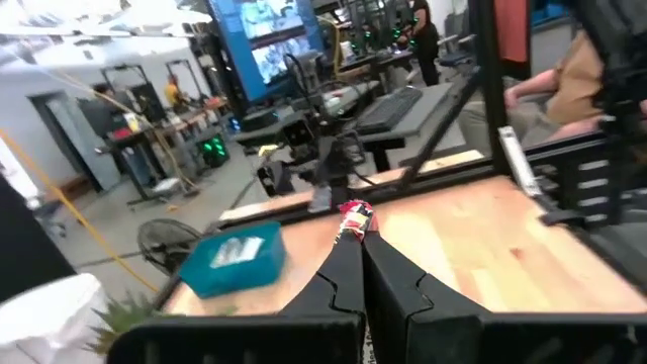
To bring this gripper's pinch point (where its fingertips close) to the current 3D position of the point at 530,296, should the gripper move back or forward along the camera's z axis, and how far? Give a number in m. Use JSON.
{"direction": "forward", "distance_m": 0.303}

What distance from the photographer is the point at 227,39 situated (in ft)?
3.64

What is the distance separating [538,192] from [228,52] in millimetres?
1012

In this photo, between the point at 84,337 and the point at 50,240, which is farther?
the point at 50,240

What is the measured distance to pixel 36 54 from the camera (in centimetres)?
472.5

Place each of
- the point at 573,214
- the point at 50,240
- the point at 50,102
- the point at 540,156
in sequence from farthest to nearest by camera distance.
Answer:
1. the point at 50,102
2. the point at 50,240
3. the point at 540,156
4. the point at 573,214

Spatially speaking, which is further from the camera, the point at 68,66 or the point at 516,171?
the point at 68,66

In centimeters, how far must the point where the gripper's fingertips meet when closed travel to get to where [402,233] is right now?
53.7

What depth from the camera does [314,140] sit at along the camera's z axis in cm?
54.2

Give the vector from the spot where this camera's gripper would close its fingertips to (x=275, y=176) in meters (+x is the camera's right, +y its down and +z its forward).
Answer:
(-0.090, -0.033, 0.408)

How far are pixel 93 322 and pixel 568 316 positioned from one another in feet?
5.83

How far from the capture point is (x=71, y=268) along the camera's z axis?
215.4 cm

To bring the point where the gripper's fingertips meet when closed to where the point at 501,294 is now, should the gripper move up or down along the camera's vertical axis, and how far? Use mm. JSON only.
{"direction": "down", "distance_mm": 125}

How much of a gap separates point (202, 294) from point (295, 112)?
0.38 meters

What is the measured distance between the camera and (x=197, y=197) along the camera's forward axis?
4.08 metres

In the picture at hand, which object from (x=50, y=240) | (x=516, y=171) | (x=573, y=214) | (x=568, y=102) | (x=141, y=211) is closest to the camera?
(x=573, y=214)

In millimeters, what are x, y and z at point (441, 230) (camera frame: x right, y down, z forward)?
(209, 81, 595)

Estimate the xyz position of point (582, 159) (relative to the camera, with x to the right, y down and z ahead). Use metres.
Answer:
(0.538, -0.055, 0.679)

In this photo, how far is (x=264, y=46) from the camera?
4.159 ft

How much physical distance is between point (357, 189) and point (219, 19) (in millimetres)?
762

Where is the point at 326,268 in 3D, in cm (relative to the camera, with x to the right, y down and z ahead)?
(0.0, 2.0, 7.8)

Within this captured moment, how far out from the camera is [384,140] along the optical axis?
102.1 cm

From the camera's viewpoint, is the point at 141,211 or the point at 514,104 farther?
the point at 141,211

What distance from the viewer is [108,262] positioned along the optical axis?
10.385 ft

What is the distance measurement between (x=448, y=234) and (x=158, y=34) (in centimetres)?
608.0

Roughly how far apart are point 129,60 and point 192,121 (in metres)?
1.42

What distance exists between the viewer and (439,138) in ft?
2.25
